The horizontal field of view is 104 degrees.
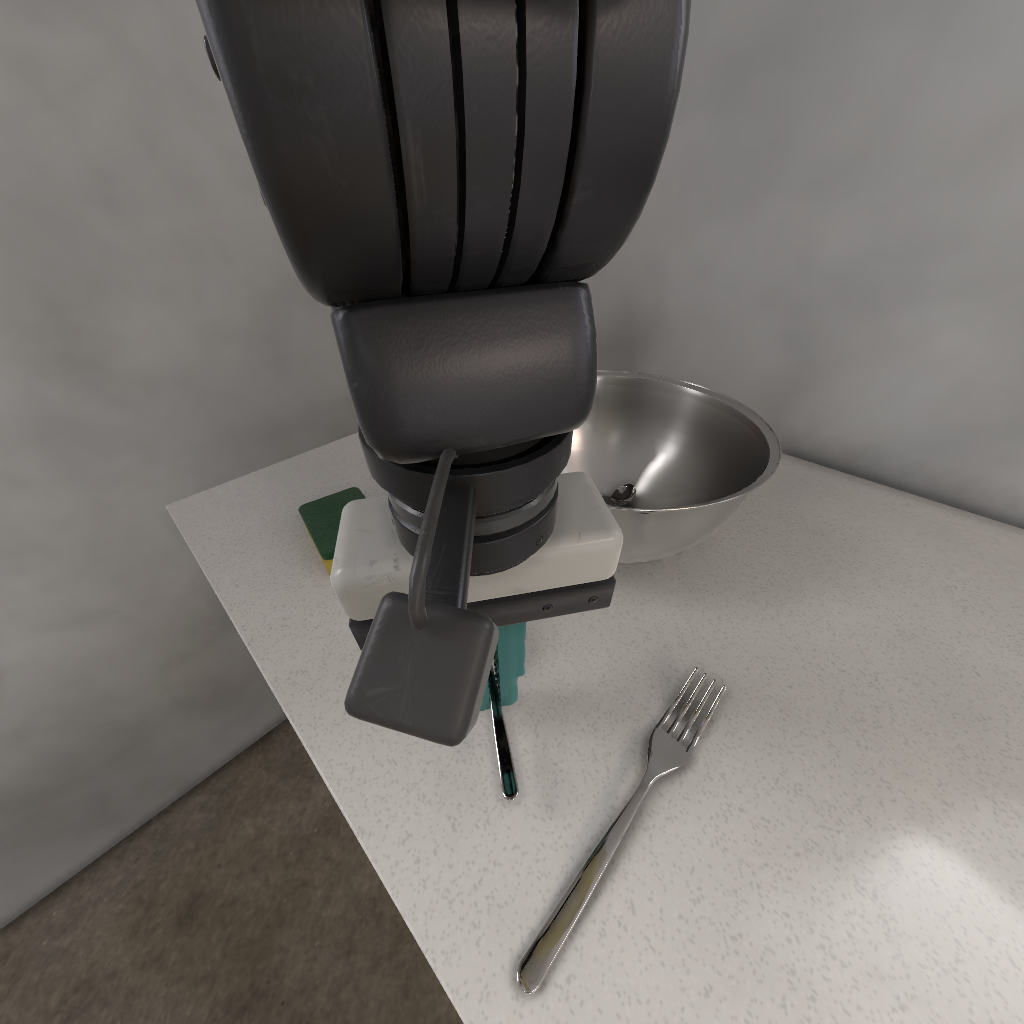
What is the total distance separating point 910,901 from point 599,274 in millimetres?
702

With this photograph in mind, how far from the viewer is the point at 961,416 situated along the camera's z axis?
41.7cm

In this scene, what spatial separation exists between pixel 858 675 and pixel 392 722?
37.0 cm

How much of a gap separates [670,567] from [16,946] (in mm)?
1507

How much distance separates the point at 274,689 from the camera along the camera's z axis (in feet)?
0.978

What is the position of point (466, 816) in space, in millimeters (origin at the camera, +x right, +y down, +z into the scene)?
(-27, 179, 235)

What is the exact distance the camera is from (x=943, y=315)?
394mm

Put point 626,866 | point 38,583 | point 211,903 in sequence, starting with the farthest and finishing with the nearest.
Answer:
1. point 211,903
2. point 38,583
3. point 626,866

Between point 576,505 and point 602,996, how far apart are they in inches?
8.81

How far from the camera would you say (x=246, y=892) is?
0.883 meters

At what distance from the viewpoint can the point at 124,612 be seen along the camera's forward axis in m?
0.760

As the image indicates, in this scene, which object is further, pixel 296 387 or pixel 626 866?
pixel 296 387

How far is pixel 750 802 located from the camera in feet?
0.782

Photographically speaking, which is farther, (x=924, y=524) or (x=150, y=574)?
(x=150, y=574)

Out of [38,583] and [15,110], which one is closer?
[15,110]

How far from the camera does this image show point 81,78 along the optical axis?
19.13 inches

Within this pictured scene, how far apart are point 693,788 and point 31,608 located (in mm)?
995

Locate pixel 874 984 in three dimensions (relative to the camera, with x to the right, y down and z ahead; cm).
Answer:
(16.6, 21.6, 18.3)

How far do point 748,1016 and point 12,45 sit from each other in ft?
3.377

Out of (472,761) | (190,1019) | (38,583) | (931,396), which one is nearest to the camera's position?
(472,761)

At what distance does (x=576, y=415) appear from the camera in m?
0.109

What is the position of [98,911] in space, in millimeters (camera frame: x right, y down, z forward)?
(-891, 860, 863)

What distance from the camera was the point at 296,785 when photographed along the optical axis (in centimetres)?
104.2
